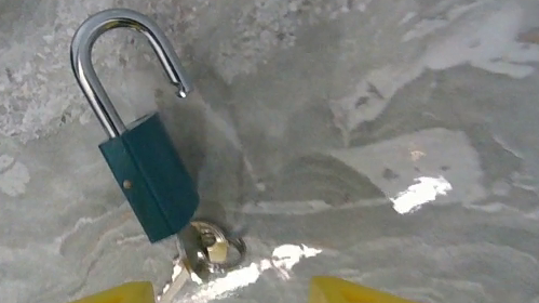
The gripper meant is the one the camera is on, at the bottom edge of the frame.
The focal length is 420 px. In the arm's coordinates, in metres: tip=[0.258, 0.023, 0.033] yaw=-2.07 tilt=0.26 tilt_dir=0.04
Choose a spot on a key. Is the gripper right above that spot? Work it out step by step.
Key: pixel (204, 253)
Spot straight below the gripper: (242, 251)
Error right in the picture ≈ -0.010 m
Error up in the picture ≈ -0.001 m
Picture right, in the arm's axes = (cos(yaw), sin(yaw)) = (cos(-2.07), sin(-2.07)) = (-0.479, -0.878)
Picture up, in the arm's axes = (-sin(yaw), cos(yaw)) = (0.878, -0.479)
Move = error right × picture right + error up × picture up = -0.010 × (-0.479, -0.878) + (-0.001) × (0.878, -0.479) = (0.004, 0.009) m
Goal = tip + move = (0.258, 0.023) + (0.004, 0.009) = (0.262, 0.032) m
Distance to move = √(0.004² + 0.009²) = 0.010 m
Lined up (within 0.02 m)? 0.010 < 0.02, so yes
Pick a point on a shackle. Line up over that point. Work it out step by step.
Shackle: pixel (120, 64)
Spot straight below the gripper: (242, 251)
Error right in the picture ≈ -0.030 m
Error up in the picture ≈ 0.051 m
Picture right, in the arm's axes = (cos(yaw), sin(yaw)) = (cos(-2.07), sin(-2.07)) = (-0.479, -0.878)
Picture up, in the arm's axes = (-sin(yaw), cos(yaw)) = (0.878, -0.479)
Move = error right × picture right + error up × picture up = -0.030 × (-0.479, -0.878) + 0.051 × (0.878, -0.479) = (0.059, 0.002) m
Goal = tip + move = (0.258, 0.023) + (0.059, 0.002) = (0.317, 0.025) m
Distance to move = √(0.059² + 0.002²) = 0.059 m
Lined up before the move (within 0.02 m)? 0.059 ≥ 0.02, so no
